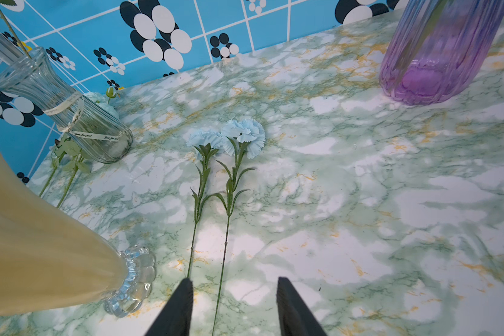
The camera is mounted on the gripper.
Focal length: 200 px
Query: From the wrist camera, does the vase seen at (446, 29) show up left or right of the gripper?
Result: right
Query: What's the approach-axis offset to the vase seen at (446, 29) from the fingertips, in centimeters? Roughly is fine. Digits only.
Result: 22
